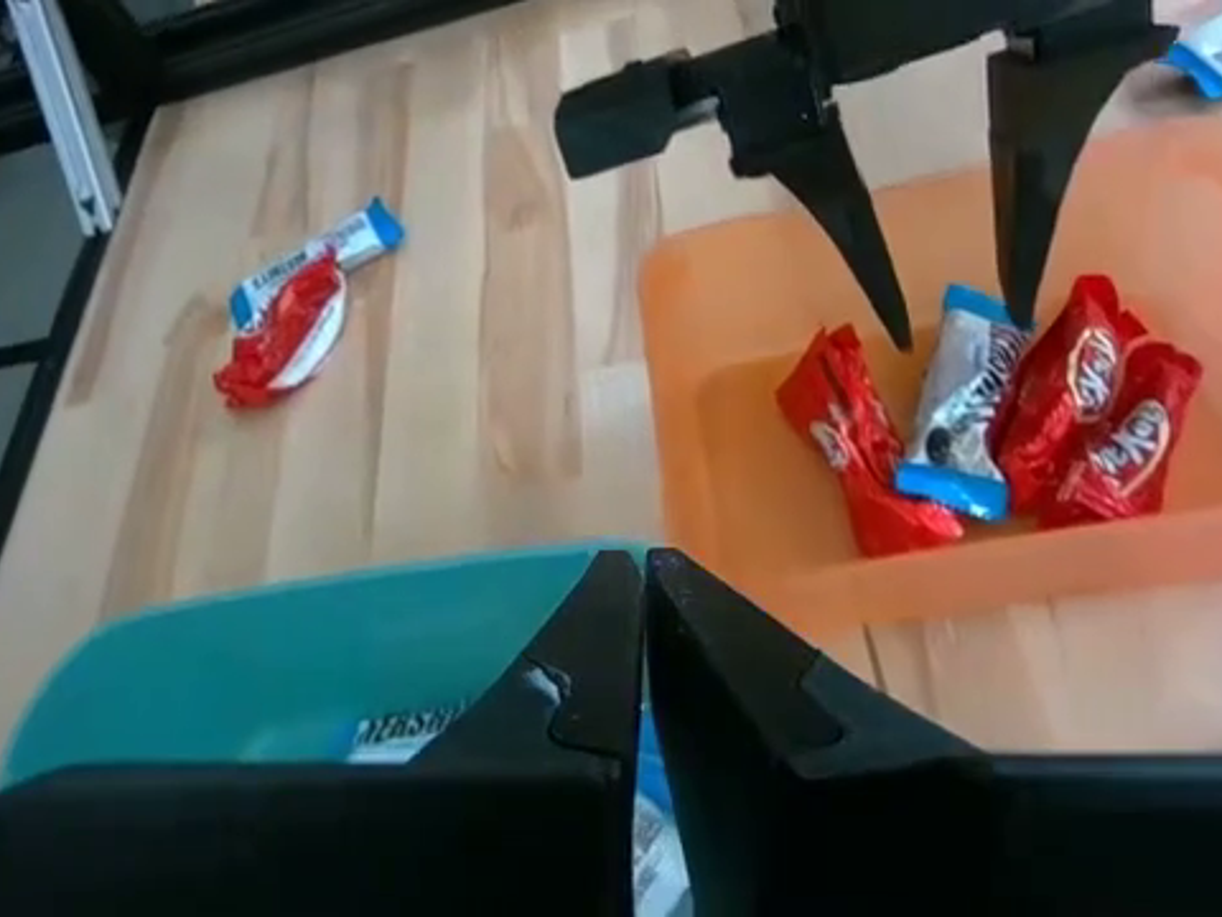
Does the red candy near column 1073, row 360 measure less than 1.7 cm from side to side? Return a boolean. False
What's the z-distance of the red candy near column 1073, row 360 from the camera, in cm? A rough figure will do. 26 cm.
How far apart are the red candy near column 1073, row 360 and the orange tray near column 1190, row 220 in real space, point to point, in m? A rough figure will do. It's about 0.06 m.
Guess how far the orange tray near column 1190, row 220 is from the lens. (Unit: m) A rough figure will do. It's about 0.26 m away.
